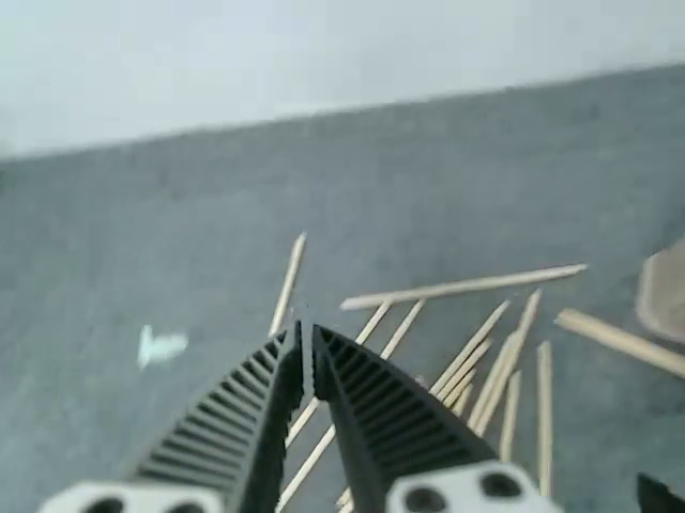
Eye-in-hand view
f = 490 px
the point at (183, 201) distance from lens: 35.2 cm
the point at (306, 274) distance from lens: 34.5 cm
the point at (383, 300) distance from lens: 34.5 cm
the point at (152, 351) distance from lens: 32.4 cm
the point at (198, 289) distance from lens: 33.6 cm
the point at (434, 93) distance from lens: 39.5 cm
